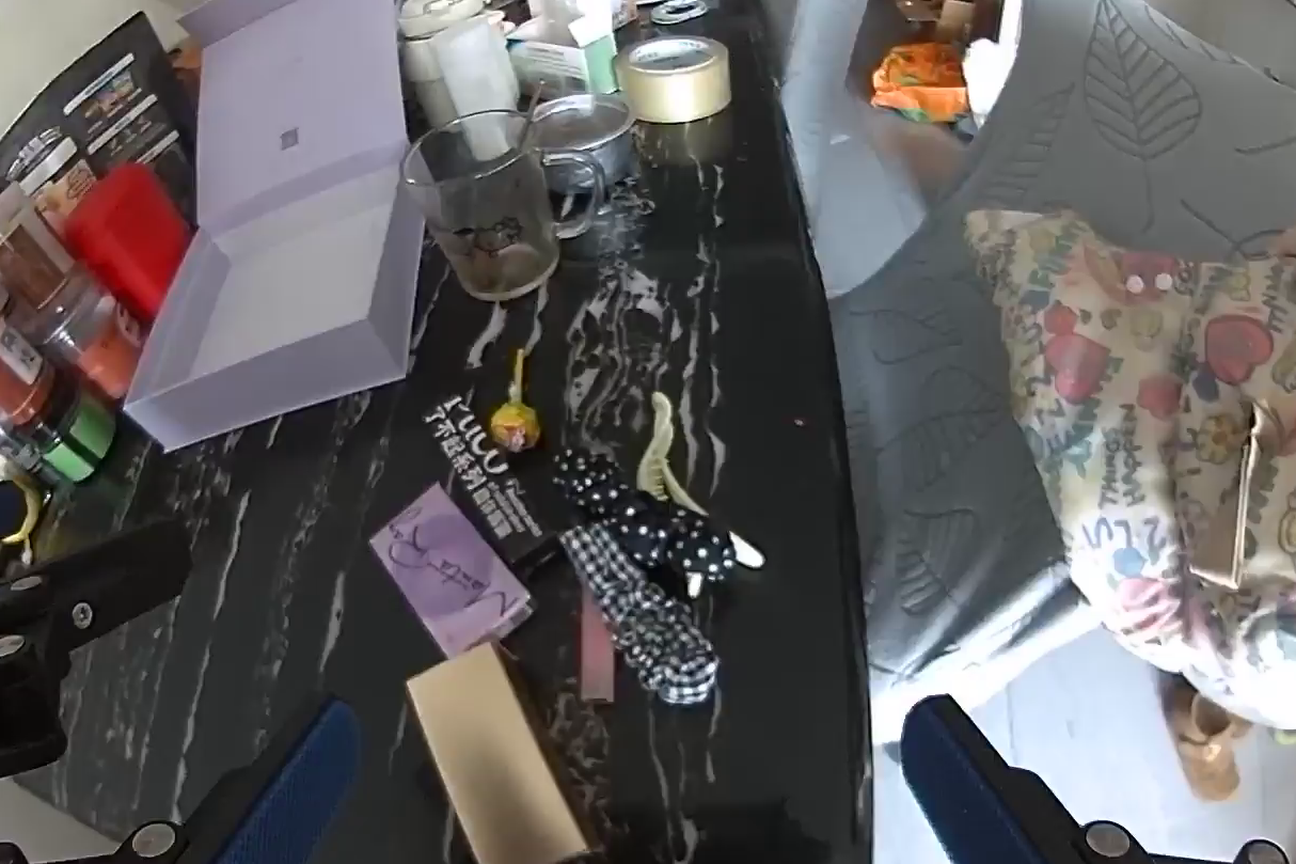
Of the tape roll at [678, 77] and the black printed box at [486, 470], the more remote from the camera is the tape roll.
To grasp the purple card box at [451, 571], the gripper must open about five centimetres.
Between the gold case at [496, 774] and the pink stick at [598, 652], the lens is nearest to the gold case.
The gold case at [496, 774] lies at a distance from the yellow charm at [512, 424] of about eighteen centimetres.
